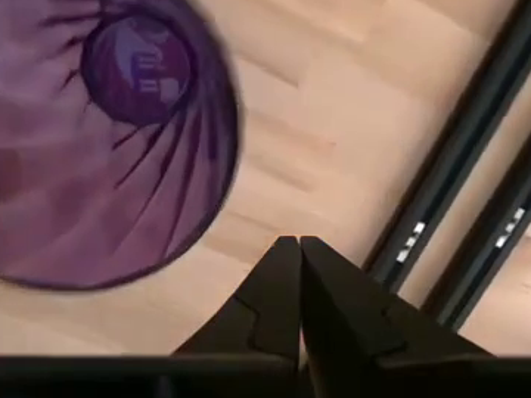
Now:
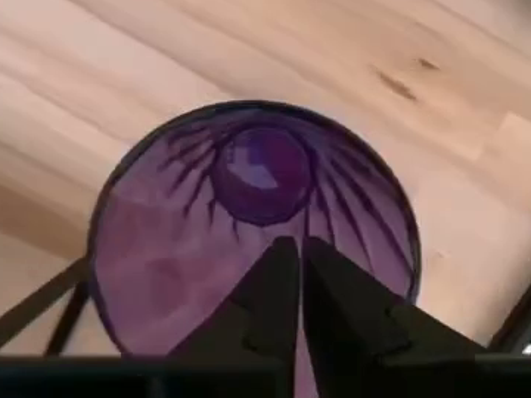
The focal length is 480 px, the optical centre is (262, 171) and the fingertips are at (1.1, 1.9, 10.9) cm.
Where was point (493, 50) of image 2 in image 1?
out of view
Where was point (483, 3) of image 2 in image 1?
out of view
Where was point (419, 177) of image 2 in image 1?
[305, 65]
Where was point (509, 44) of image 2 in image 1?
out of view
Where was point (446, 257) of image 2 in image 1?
[337, 146]
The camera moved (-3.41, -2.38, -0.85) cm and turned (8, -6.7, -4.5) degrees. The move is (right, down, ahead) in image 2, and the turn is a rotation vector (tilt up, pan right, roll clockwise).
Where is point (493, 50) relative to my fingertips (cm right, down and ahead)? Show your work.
Same point in image 1: out of view, so can't triangulate
Estimated depth ≈ 27.9 cm
Right of the camera = (x - centre x) · depth / focal length = (493 - 262) · 27.9 / 480 = 13.4 cm
Down from the camera = (y - centre y) · depth / focal length = (50 - 171) · 27.9 / 480 = -7.0 cm
From the fingertips = (right, down, depth) - fingertips = (13.4, -7.0, 27.9) - (1.1, 1.9, 10.9) = (12.3, -8.9, 17.0) cm
Between the fingers? no
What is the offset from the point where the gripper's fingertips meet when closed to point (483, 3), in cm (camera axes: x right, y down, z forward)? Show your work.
Same point in image 1: out of view, so can't triangulate
Estimated depth ≈ 27.5 cm
Right of the camera ≈ 12.8 cm
Down from the camera ≈ -9.8 cm
From the fingertips = (right, down, depth) - fingertips = (12.8, -9.8, 27.5) - (1.1, 1.9, 10.9) = (11.7, -11.7, 16.6) cm
Between the fingers? no
